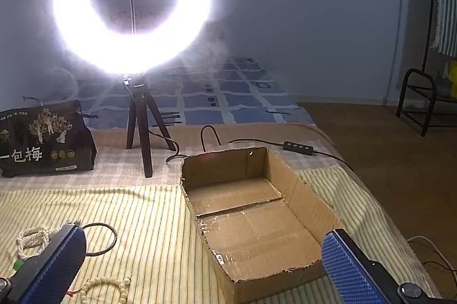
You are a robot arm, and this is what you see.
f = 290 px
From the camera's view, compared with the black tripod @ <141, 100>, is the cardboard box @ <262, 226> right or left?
right
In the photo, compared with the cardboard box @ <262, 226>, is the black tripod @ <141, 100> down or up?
up
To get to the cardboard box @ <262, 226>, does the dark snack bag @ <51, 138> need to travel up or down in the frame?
down
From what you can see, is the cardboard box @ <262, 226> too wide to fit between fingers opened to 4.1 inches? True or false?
true
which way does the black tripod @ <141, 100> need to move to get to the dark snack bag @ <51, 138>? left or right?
left
